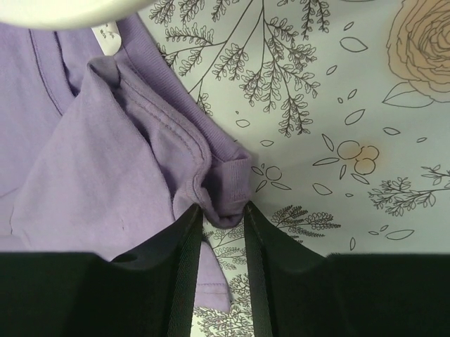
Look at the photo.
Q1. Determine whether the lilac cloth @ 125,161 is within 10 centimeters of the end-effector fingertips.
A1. Yes

